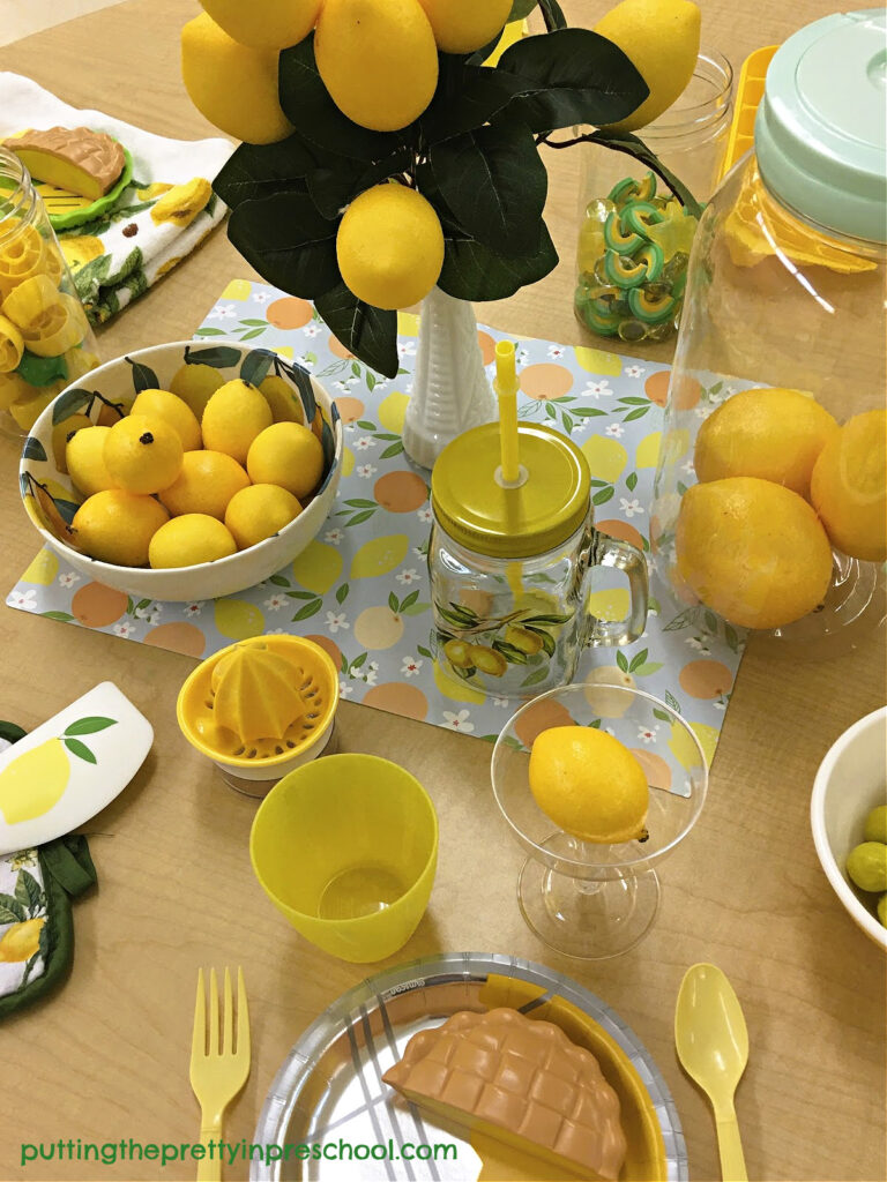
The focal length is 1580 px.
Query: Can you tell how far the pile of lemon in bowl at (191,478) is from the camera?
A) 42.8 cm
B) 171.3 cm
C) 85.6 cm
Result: C
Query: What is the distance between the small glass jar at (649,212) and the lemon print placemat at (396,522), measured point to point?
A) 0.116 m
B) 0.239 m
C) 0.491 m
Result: B
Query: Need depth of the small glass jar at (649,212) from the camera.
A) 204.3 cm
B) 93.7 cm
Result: B
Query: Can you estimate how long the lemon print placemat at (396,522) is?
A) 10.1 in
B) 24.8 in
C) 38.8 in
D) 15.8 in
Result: D
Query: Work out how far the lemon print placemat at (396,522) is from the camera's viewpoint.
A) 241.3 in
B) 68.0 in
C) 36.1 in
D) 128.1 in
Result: C
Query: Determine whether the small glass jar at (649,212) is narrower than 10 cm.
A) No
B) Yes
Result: B
